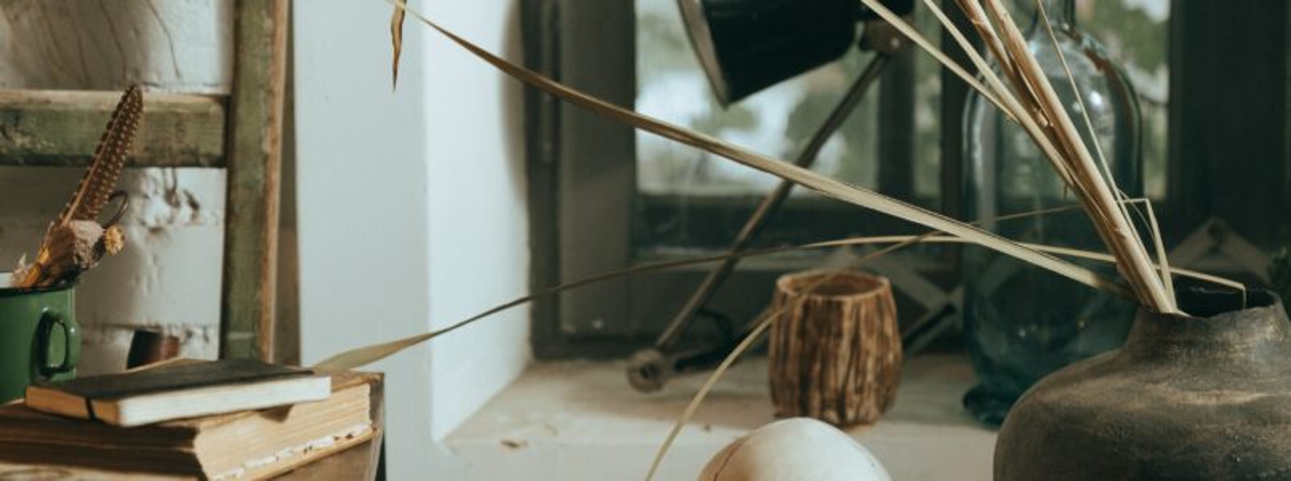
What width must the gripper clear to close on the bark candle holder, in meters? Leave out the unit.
0.10
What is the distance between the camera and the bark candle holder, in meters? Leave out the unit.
1.66
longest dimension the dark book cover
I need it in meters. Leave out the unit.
0.17
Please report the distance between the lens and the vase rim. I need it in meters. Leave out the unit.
1.33
